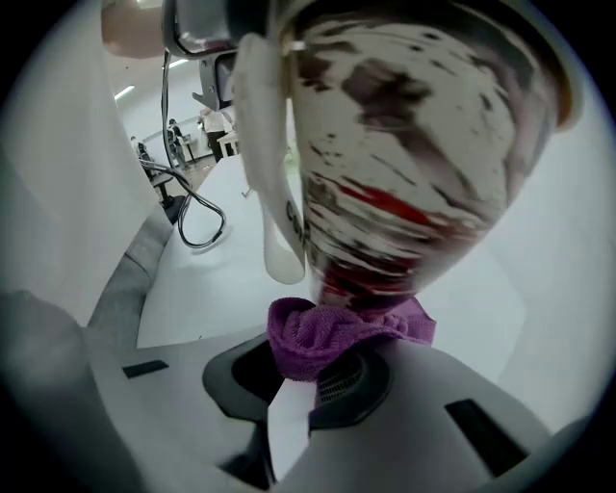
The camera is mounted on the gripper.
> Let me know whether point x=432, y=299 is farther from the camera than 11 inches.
no
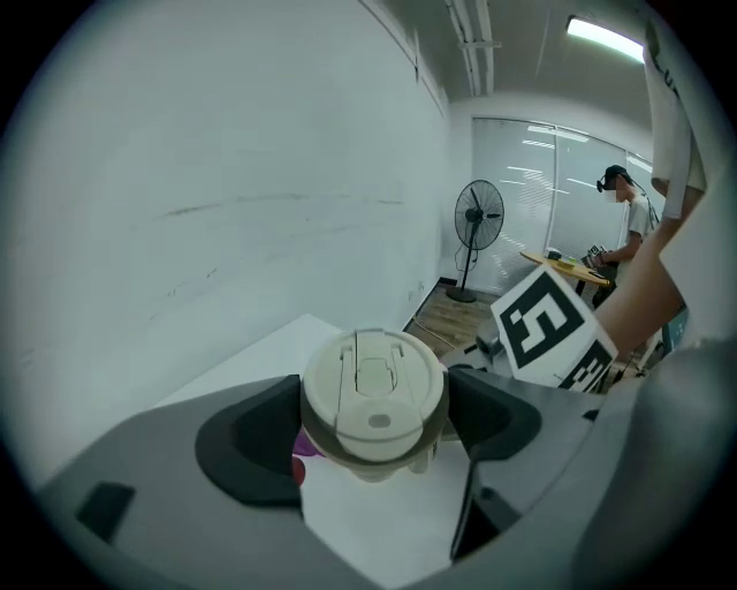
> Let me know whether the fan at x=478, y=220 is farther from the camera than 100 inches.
no
